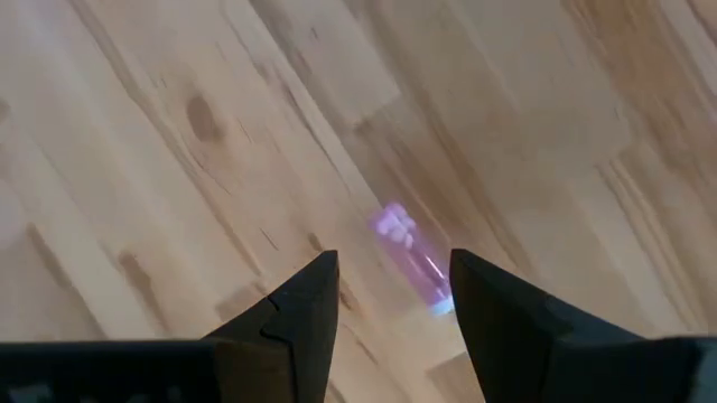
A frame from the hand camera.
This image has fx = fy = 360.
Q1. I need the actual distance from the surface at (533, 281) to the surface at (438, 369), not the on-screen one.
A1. 0.077 m.

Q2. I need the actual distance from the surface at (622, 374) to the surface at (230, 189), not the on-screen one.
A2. 0.213 m.

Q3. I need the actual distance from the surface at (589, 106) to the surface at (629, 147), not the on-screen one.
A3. 0.029 m.

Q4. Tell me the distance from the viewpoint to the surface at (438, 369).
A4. 0.216 m.

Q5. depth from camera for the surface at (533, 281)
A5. 0.200 m.

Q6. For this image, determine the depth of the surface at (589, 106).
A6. 0.183 m.

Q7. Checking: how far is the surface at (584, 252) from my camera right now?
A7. 0.193 m.

